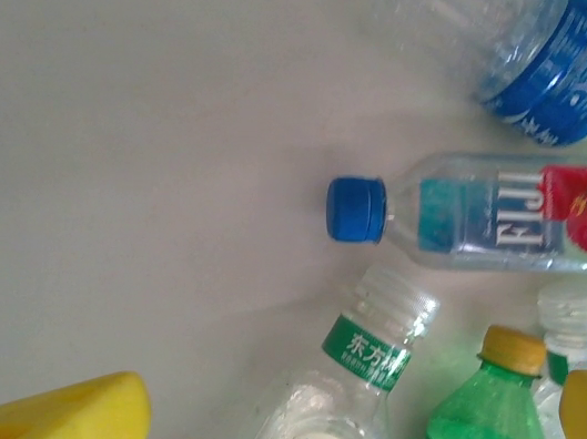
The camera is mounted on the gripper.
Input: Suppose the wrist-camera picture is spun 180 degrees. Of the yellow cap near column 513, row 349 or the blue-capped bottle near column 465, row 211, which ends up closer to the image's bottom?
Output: the blue-capped bottle
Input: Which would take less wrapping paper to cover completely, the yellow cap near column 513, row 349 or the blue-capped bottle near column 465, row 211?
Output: the yellow cap
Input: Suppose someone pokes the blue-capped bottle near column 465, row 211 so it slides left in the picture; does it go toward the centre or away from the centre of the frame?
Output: toward the centre
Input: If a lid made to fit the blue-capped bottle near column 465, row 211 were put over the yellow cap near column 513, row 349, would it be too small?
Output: no
